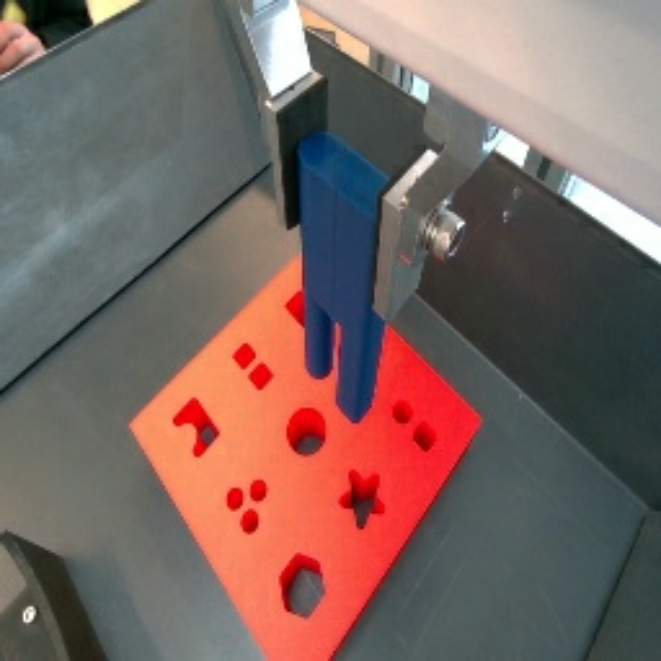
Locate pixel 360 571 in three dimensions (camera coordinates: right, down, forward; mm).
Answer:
(29, 140, 310)

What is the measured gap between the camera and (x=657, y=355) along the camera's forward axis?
316 mm

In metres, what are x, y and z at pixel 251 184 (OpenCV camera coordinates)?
(-0.101, -0.155, 0.572)

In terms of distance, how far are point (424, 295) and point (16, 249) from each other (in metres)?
0.462

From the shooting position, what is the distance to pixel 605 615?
1.100 feet

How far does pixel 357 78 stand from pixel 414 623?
1.317 ft

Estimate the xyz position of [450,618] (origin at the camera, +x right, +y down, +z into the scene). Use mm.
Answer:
(108, 183, 338)

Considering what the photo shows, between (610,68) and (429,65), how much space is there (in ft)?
0.100

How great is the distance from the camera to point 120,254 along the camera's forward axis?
493 mm

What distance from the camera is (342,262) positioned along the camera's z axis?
0.137m

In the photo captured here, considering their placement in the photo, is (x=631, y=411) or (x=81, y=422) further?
(x=81, y=422)

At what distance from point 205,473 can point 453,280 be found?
0.290m

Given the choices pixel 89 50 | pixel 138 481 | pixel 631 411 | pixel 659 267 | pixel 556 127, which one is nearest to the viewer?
pixel 556 127

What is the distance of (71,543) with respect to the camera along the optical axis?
1.224ft

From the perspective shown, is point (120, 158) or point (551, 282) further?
point (120, 158)

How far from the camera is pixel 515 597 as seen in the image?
34.3 centimetres

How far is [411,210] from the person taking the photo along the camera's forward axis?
0.339 ft

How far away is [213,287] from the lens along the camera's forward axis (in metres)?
0.496

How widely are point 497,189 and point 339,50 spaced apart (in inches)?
8.08

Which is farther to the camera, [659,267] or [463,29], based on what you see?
[659,267]

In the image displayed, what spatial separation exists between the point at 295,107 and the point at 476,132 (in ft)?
0.201

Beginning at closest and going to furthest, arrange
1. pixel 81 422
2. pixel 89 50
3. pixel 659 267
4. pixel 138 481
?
pixel 659 267 < pixel 138 481 < pixel 81 422 < pixel 89 50

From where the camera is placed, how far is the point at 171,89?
51.6cm
